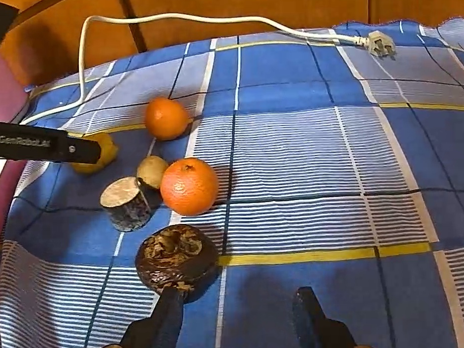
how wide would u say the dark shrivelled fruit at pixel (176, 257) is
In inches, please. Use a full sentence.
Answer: Width-wise, the dark shrivelled fruit at pixel (176, 257) comes in at 1.8 inches.
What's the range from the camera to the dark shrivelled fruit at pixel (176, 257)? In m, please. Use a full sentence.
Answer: The estimated depth of the dark shrivelled fruit at pixel (176, 257) from the camera is 0.162 meters.
